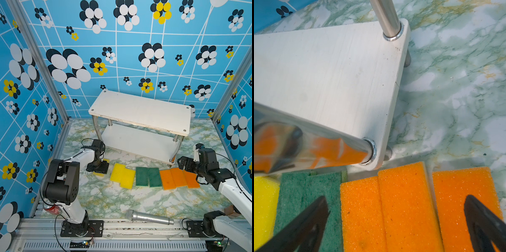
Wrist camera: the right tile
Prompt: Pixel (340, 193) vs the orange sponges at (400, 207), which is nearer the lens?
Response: The orange sponges at (400, 207)

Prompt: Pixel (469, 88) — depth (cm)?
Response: 19.7 cm

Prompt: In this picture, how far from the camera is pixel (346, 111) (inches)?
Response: 8.0 in

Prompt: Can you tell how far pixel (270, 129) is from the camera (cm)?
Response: 7.6 cm

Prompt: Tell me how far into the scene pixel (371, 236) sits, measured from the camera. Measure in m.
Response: 0.198 m

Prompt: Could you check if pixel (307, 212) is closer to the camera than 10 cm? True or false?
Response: True

